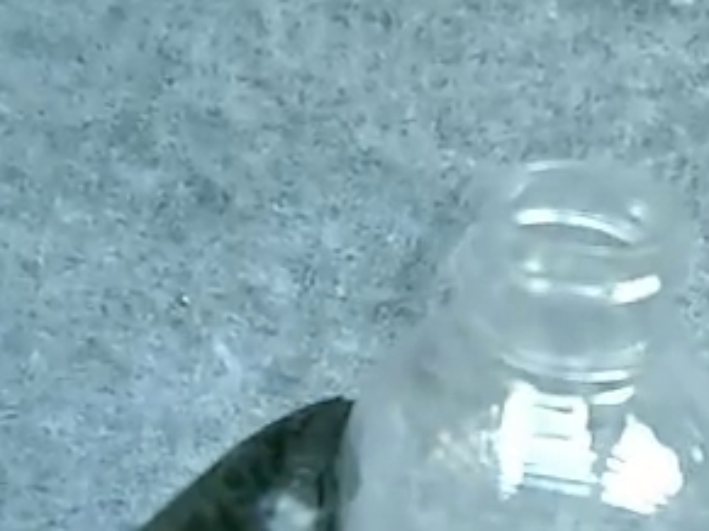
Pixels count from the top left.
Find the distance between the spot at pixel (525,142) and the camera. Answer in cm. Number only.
23.1

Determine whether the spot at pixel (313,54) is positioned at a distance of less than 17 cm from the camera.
No

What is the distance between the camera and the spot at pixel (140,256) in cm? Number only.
23.9

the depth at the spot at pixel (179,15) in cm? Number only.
22.8

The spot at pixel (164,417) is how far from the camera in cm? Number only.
24.6

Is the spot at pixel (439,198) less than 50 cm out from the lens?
Yes

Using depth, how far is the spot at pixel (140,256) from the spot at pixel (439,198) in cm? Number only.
6.4

